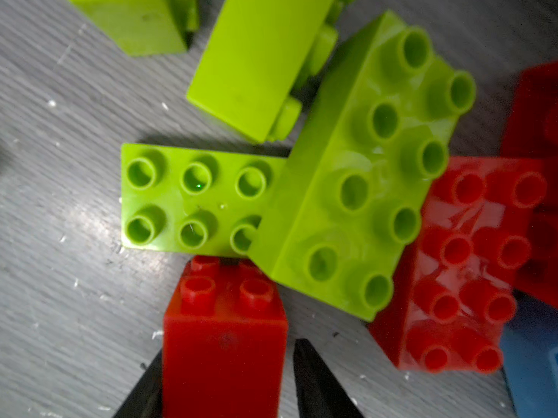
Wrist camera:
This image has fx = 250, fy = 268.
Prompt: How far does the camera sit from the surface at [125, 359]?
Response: 9.3 centimeters

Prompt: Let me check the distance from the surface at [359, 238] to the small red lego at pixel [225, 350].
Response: 4.2 centimeters

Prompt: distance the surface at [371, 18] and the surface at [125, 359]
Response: 14.2 centimeters

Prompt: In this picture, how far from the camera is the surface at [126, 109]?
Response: 7.5 centimeters

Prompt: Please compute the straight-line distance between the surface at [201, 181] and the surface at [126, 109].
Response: 3.4 centimeters

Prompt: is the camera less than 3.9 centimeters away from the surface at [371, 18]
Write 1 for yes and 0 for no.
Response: 0

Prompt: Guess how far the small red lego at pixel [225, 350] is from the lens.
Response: 6.3 centimeters

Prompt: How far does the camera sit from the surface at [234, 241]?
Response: 7.4 centimeters

